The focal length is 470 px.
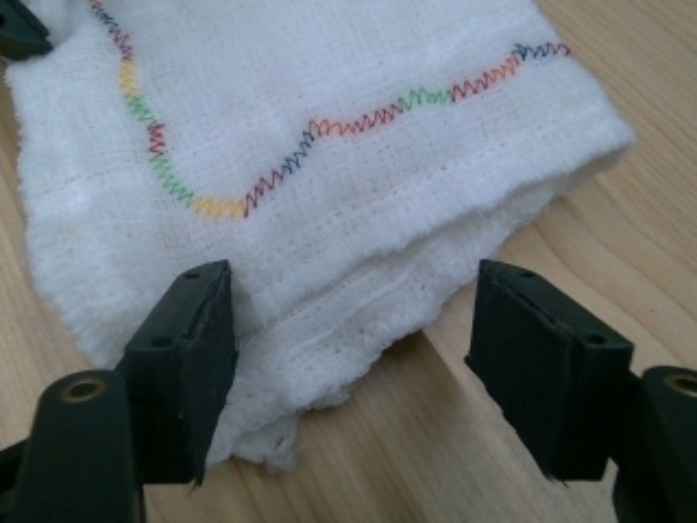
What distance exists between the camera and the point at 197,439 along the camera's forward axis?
0.064 m

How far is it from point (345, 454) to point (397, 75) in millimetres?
90

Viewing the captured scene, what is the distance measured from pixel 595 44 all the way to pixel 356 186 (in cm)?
12.5

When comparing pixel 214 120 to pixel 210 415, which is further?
pixel 214 120

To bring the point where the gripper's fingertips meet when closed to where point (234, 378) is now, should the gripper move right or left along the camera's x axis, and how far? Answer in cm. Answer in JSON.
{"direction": "left", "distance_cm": 2.3}

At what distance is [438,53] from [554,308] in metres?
0.075

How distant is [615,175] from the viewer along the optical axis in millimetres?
151

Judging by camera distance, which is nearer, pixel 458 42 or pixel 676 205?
pixel 458 42

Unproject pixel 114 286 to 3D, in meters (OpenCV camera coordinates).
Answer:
(-0.043, 0.005, 0.082)

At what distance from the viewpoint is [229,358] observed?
0.081 meters

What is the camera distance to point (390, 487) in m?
0.104

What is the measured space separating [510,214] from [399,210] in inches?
1.25

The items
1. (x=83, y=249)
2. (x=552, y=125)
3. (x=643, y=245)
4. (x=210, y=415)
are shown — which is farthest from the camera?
(x=643, y=245)

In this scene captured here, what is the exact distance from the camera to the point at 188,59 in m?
0.114

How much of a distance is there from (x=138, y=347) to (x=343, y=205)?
0.058 meters

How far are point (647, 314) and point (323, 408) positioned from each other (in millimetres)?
91

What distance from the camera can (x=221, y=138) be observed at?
10.8 centimetres

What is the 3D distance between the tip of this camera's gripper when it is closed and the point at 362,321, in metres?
0.009

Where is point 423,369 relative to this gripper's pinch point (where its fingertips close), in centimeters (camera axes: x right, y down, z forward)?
(1.8, 1.7, 0.3)

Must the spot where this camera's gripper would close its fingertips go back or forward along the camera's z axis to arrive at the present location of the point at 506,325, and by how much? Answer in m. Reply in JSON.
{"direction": "back", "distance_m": 0.029}

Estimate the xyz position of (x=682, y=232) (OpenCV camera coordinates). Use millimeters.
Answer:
(97, -9, 145)

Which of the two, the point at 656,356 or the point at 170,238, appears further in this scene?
the point at 656,356

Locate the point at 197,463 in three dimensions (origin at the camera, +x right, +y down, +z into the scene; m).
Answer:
(-0.021, 0.028, 0.063)

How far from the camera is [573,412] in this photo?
0.069 metres

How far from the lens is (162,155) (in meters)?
0.105

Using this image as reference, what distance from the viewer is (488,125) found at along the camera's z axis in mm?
118

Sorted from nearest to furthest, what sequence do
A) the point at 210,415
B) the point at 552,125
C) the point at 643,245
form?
the point at 210,415, the point at 552,125, the point at 643,245
